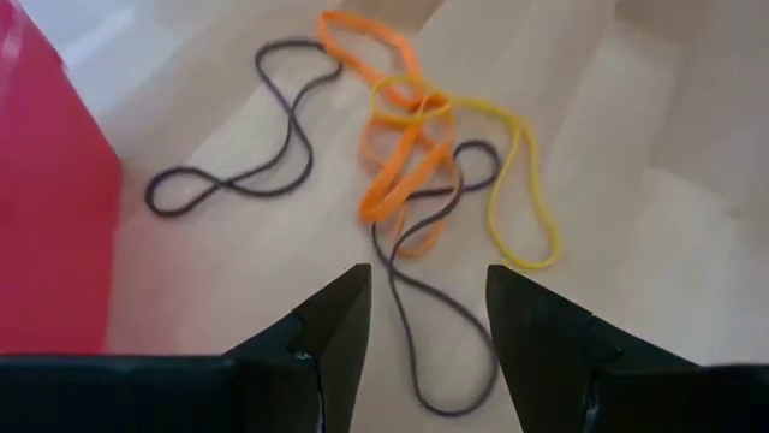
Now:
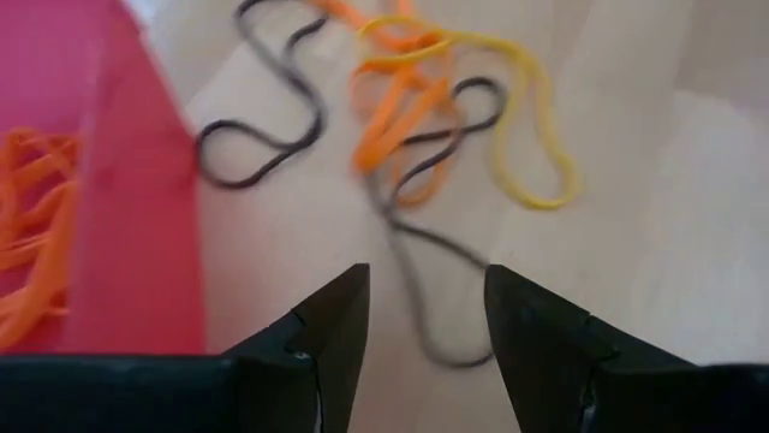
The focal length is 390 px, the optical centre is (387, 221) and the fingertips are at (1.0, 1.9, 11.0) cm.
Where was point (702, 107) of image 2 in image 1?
[671, 185]
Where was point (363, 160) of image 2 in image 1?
[371, 210]
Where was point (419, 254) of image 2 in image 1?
[416, 305]
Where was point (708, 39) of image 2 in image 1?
[679, 122]
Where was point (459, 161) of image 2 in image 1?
[455, 219]
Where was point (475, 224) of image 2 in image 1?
[467, 280]
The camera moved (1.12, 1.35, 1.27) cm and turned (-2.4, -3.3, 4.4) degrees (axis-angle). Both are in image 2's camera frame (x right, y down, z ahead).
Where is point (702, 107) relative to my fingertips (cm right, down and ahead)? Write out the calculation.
In image 1: (671, 185)
Lens distortion: small
With the camera's turn undone = (671, 185) rotated by (2.4, 3.3, -4.4) degrees = (704, 143)
Disparity in y = 143 - 107 = 36 px
Pixels from centre = 143 - 221 = -78 px
Depth = (focal length * move down - pixels from centre * move ahead) / disparity = (390 * 1.35 - (-78) * 1.27) / 36 = (526.5 - (-99.06)) / 36 = 625.56 / 36 = 17.4 cm
Right of the camera = (x - centre x) * depth / focal length = (702 - 387) * 17.4 / 390 = 14.1 cm
Down from the camera = (y - centre y) * depth / focal length = (107 - 221) * 17.4 / 390 = -5.1 cm
From the fingertips = (right, down, depth) - fingertips = (14.1, -5.1, 17.4) - (1.0, 1.9, 11.0) = (13.1, -7.0, 6.4) cm
Between the fingers? no
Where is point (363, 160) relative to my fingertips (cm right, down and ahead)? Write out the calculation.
In image 1: (371, 210)
Lens distortion: small
With the camera's turn undone = (371, 210) rotated by (2.4, 3.3, -4.4) degrees = (392, 194)
Disparity in y = 194 - 160 = 34 px
Pixels from centre = 194 - 221 = -27 px
Depth = (focal length * move down - pixels from centre * move ahead) / disparity = (390 * 1.35 - (-27) * 1.27) / 34 = (526.5 - (-34.29)) / 34 = 560.79 / 34 = 16.5 cm
Right of the camera = (x - centre x) * depth / focal length = (363 - 387) * 16.5 / 390 = -1.0 cm
Down from the camera = (y - centre y) * depth / focal length = (160 - 221) * 16.5 / 390 = -2.6 cm
From the fingertips = (right, down, depth) - fingertips = (-1.0, -2.6, 16.5) - (1.0, 1.9, 11.0) = (-2.0, -4.5, 5.5) cm
Between the fingers? no
